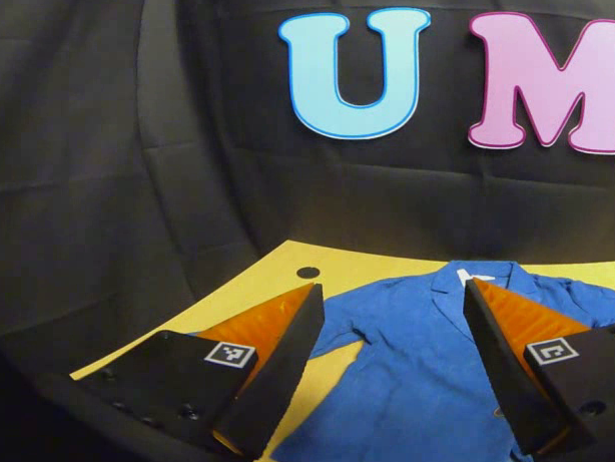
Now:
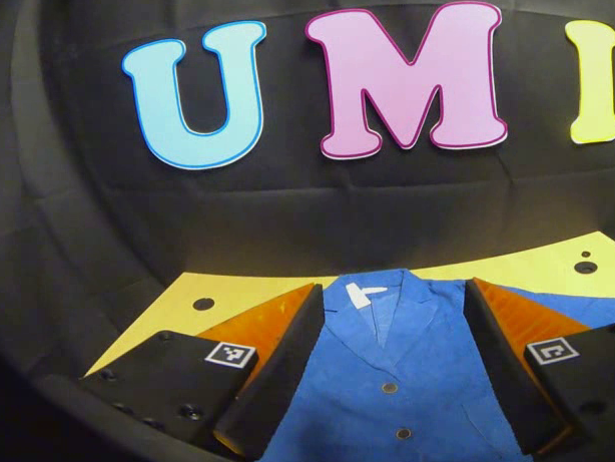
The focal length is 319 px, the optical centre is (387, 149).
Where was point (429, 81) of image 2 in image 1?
[575, 88]
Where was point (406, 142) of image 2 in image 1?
[546, 140]
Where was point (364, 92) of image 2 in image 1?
[516, 89]
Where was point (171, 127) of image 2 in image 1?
[324, 96]
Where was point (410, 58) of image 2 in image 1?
[561, 64]
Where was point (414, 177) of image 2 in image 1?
[545, 174]
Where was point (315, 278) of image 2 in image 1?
[424, 261]
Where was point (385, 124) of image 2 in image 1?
[530, 121]
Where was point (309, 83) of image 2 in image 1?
[464, 74]
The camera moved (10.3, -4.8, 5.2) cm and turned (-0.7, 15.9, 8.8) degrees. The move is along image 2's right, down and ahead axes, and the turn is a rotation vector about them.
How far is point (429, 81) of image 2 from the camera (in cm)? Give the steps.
Same point in image 1: (575, 88)
Lens distortion: too large to triangulate
Depth ≈ 54.9 cm
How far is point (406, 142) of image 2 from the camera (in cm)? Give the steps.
Same point in image 1: (546, 140)
Lens distortion: too large to triangulate
Depth ≈ 58.1 cm
